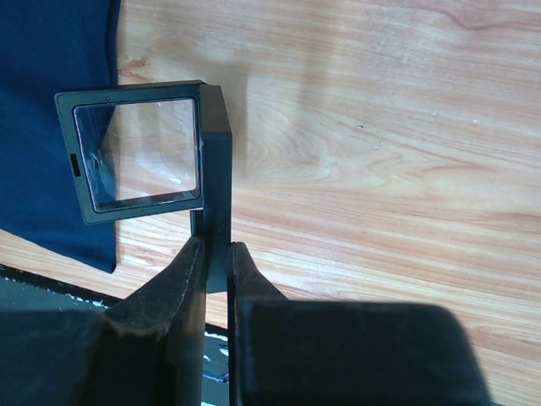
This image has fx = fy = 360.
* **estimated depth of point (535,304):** 23.6 cm
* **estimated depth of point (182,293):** 8.6 cm
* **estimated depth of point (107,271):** 27.7 cm
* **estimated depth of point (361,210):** 21.8 cm
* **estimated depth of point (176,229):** 25.0 cm
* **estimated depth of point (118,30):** 17.8 cm
